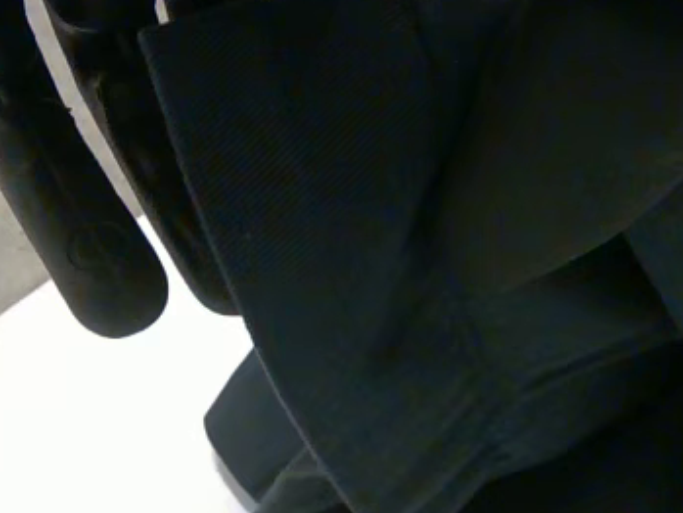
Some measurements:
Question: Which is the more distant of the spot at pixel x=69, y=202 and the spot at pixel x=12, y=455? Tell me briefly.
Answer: The more distant is the spot at pixel x=12, y=455.

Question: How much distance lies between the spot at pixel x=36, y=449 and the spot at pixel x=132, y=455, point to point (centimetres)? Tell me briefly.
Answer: I'd say 9 cm.

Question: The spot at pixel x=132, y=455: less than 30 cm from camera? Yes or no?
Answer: no

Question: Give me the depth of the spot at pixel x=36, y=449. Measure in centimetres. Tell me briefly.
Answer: I'd estimate 48 cm.

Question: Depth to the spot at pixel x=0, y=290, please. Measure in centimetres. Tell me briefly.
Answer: That's 70 cm.

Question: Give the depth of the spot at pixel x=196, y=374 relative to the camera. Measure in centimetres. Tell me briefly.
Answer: It's roughly 47 cm from the lens.

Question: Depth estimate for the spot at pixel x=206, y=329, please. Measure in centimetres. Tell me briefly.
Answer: It's roughly 51 cm from the lens.

